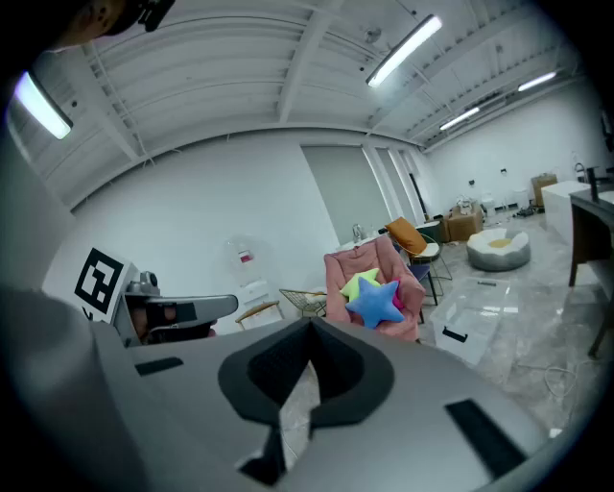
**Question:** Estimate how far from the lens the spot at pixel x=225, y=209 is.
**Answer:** Approximately 140.1 cm

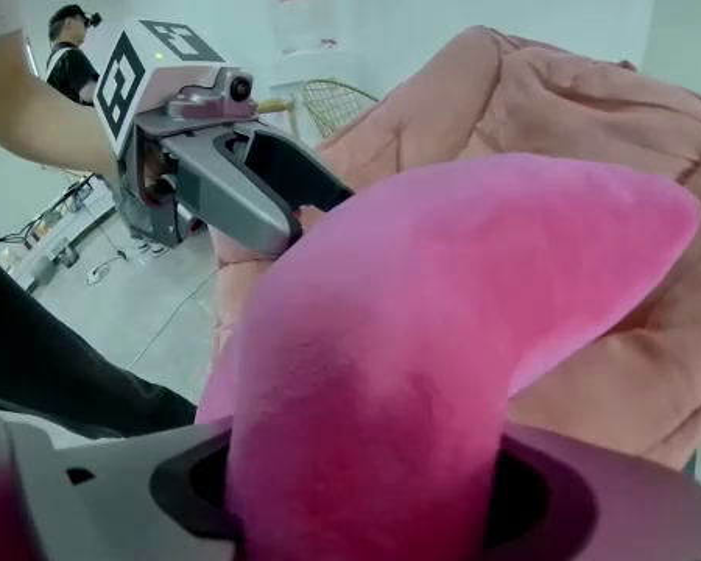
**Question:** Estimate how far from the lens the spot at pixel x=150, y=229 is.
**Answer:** Approximately 16.4 cm

